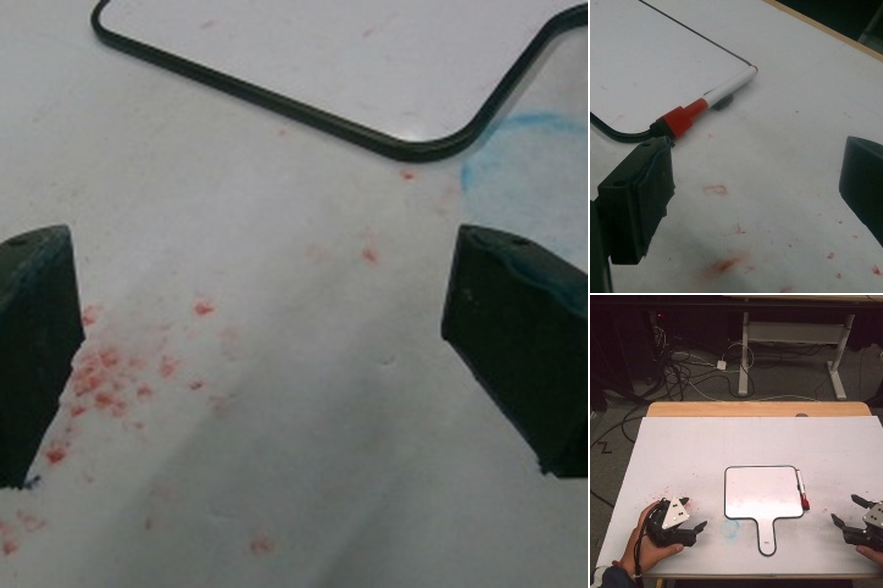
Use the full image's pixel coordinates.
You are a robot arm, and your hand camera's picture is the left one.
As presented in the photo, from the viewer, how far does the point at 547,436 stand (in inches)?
3.31

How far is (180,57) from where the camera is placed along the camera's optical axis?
0.611ft

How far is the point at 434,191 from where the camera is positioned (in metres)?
0.150

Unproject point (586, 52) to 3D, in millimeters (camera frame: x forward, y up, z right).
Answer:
(171, 73, 88)

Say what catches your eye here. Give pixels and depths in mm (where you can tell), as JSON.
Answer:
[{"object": "faint blue ring", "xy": [562, 185]}, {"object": "whiteboard", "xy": [354, 62], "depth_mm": 176}]

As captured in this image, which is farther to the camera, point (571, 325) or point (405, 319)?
point (405, 319)

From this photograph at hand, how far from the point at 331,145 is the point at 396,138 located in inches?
0.72

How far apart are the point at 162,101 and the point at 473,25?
0.345 ft

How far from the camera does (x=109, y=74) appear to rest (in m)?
0.192

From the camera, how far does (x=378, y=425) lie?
0.120 m

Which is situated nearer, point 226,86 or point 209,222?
point 209,222

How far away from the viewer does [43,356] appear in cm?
8.7

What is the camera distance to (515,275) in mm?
88

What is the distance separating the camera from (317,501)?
0.370 ft

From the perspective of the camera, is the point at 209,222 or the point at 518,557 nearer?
the point at 518,557

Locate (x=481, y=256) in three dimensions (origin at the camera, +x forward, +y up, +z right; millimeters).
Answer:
(96, 7, 32)

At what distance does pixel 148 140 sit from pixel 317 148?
56 millimetres

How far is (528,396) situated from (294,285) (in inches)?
2.59
